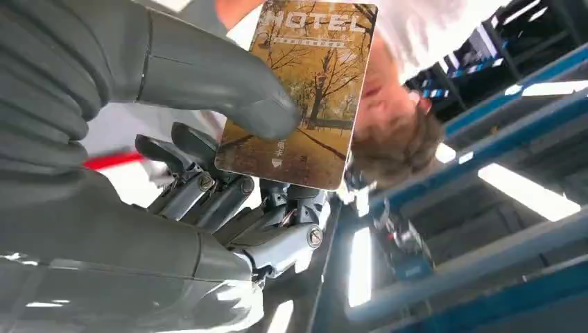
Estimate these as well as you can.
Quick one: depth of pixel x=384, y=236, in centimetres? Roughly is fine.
It's about 231cm away.
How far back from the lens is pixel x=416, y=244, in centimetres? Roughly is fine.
It's about 220cm away.
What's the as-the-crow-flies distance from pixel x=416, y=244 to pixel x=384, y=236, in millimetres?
234mm
